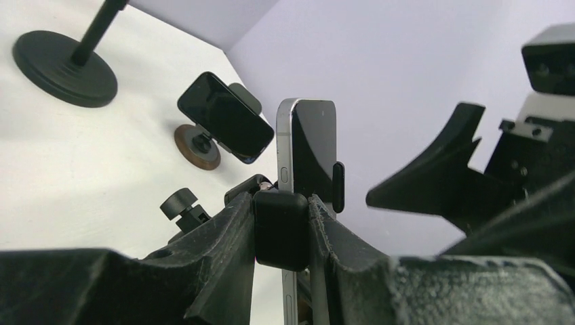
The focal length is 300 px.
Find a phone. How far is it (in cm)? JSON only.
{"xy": [212, 106], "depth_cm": 44.6}
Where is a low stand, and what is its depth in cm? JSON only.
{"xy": [58, 62], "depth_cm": 35.4}
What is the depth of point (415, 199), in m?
0.242
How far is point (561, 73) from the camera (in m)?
0.192
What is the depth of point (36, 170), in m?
0.281
